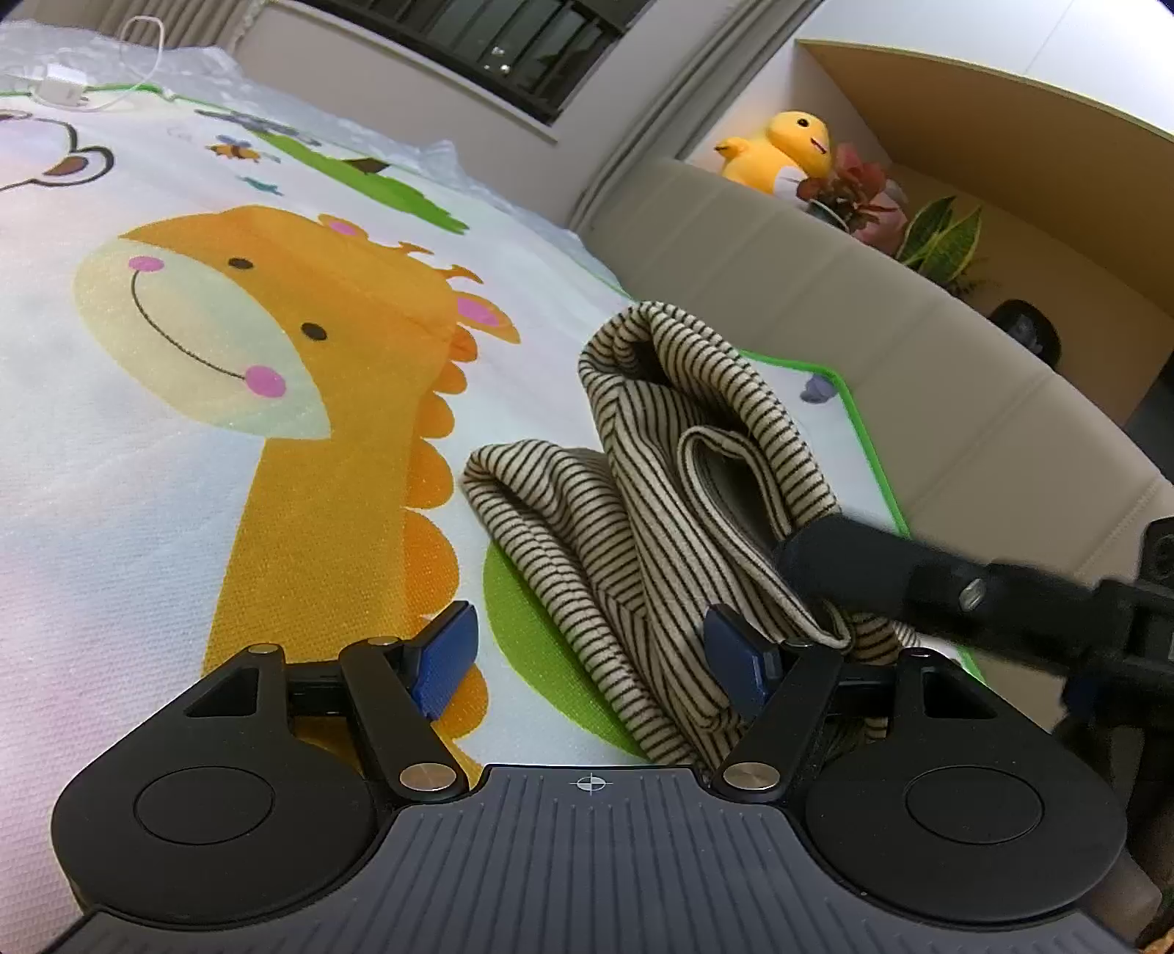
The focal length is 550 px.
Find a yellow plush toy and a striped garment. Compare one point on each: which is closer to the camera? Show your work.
Yellow plush toy: at (792, 150), depth ≈ 104.7 cm
Striped garment: at (637, 534), depth ≈ 15.5 cm
Comparison: 15.5 < 104.7
Closer to the camera: striped garment
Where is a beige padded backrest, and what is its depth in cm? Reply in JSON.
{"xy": [1000, 461], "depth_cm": 45.1}
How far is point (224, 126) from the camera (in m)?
0.370
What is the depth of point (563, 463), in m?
0.179
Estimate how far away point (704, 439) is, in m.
0.159
